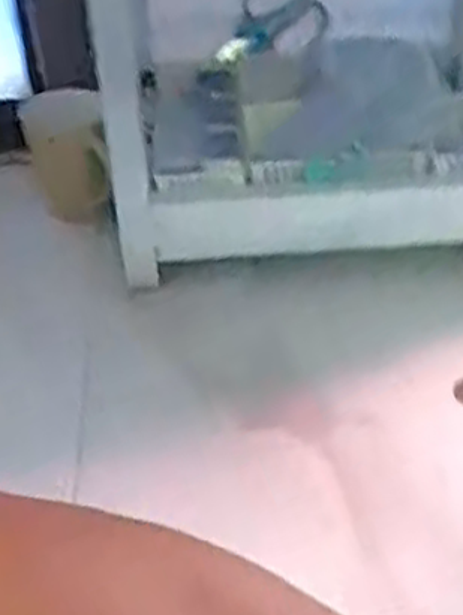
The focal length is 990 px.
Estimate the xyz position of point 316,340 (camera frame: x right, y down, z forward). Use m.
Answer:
(0.071, 0.028, 0.822)

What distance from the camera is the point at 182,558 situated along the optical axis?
0.234m

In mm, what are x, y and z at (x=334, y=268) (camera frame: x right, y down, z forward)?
(84, -32, 805)

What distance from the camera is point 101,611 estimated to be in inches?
8.94

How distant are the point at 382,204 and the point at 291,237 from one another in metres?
0.078

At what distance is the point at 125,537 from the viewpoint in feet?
0.773

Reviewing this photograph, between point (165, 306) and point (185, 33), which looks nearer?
point (165, 306)

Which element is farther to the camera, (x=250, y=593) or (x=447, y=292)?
(x=447, y=292)

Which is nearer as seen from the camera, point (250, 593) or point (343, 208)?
point (250, 593)

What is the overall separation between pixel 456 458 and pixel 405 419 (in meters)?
0.046

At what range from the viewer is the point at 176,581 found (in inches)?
9.12

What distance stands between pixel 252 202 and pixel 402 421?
0.221 meters

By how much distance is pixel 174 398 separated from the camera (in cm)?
82.7

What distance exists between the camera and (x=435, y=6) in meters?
1.034

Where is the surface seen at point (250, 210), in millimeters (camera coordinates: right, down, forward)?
(16, -76, 782)

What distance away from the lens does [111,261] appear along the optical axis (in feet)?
2.571

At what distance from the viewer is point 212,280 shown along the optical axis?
794mm

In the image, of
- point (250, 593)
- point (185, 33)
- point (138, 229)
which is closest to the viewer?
point (250, 593)

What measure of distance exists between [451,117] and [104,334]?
1.122 feet

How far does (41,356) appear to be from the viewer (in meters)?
0.812

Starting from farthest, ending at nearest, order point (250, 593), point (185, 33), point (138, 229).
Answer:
point (185, 33) > point (138, 229) > point (250, 593)

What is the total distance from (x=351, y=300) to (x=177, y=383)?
0.160 meters

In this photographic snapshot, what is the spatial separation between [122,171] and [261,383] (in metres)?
0.207
